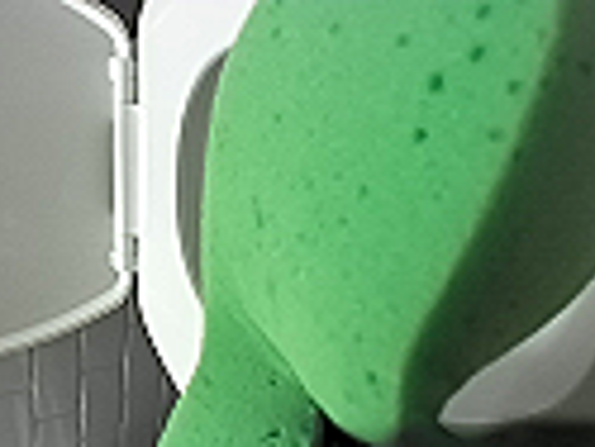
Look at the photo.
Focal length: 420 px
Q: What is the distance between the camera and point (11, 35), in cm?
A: Approximately 33.9 centimetres.
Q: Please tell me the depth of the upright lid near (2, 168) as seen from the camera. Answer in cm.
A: Its depth is about 36.3 centimetres.
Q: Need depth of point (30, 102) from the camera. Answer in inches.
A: 14.2 inches or so.
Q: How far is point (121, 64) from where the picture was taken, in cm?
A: Point (121, 64) sits about 38.2 centimetres away.
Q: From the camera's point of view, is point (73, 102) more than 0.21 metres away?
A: Yep
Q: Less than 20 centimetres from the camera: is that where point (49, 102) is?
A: Nope
